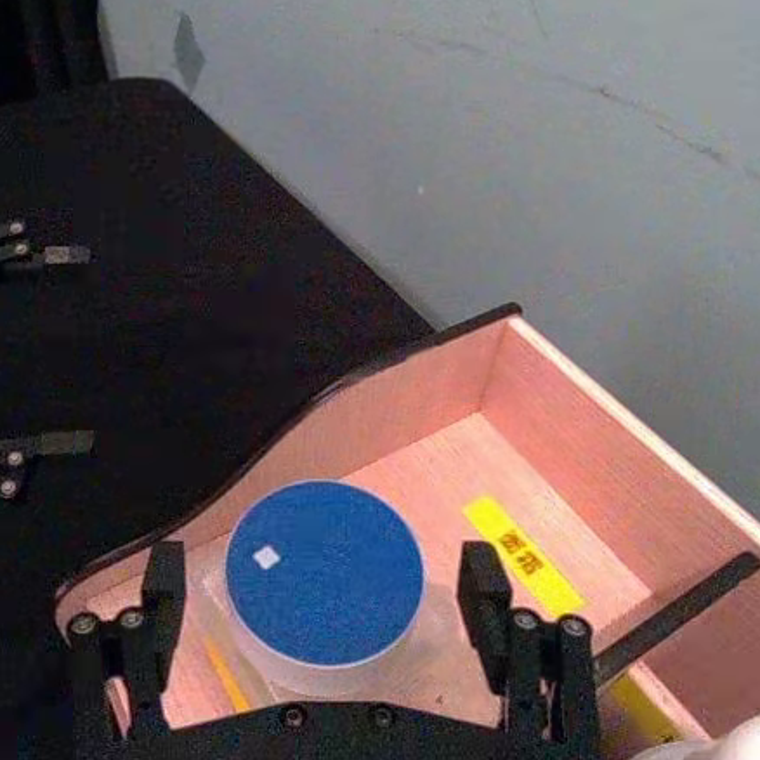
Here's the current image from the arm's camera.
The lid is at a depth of 17.7 cm.
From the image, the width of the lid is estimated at 5.2 cm.
